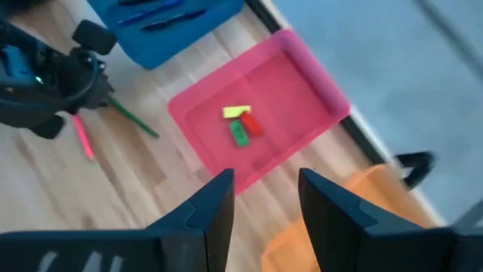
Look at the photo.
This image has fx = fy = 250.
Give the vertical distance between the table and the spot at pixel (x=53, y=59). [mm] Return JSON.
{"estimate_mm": 198}
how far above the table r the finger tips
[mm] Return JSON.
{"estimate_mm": 339}
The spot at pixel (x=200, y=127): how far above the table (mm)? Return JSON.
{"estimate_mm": 0}
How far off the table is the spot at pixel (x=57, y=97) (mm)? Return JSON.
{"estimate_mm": 175}
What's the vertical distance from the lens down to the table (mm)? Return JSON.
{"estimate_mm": 449}
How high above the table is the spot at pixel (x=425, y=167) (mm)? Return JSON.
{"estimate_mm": 42}
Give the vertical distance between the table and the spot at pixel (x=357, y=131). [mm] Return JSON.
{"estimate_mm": 17}
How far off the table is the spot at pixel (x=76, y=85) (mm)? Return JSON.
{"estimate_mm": 169}
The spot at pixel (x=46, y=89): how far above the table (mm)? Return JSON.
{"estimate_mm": 190}
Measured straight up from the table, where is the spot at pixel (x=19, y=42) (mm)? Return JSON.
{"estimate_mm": 211}
